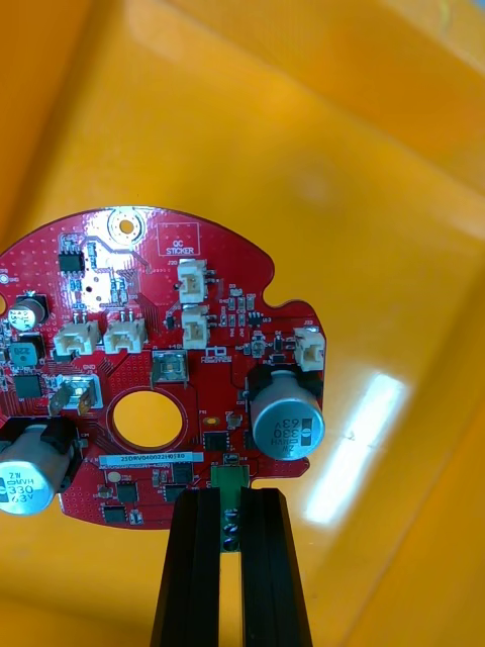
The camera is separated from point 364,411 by 9 in.
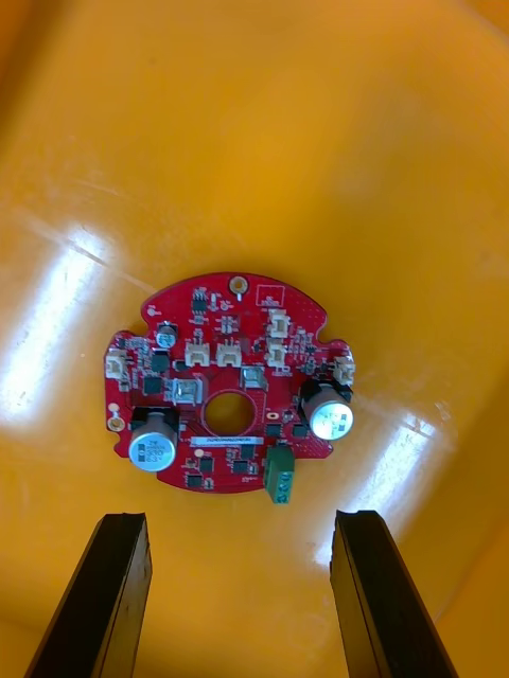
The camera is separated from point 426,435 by 7 in.
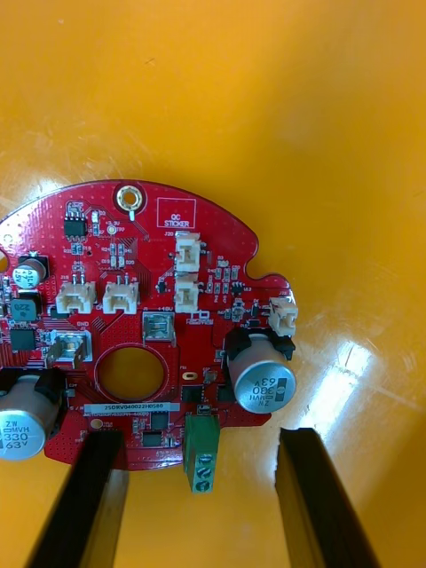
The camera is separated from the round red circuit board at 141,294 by 4 in.
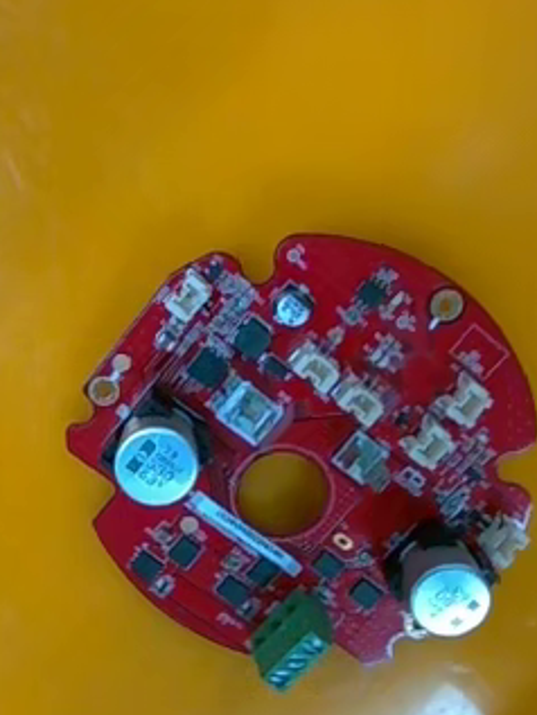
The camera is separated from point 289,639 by 7 in.
